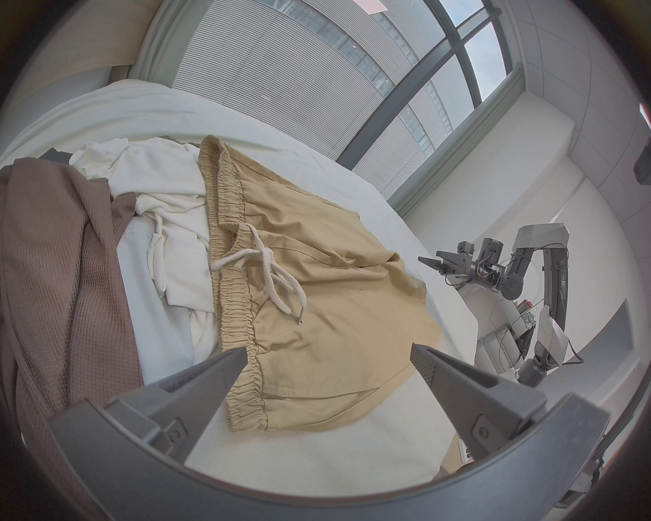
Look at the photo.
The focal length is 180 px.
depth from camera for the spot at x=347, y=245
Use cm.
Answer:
The range from the camera to the spot at x=347, y=245 is 31.9 cm.
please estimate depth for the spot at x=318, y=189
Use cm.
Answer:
The distance from the camera to the spot at x=318, y=189 is 51.5 cm.
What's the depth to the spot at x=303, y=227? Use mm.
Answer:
The camera sees the spot at x=303, y=227 at a depth of 228 mm.
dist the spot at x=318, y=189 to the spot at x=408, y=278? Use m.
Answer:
In the real scene, the spot at x=318, y=189 and the spot at x=408, y=278 are separated by 0.360 m, point to point.
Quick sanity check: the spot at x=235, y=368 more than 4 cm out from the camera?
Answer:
yes
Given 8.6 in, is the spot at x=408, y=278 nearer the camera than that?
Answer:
no
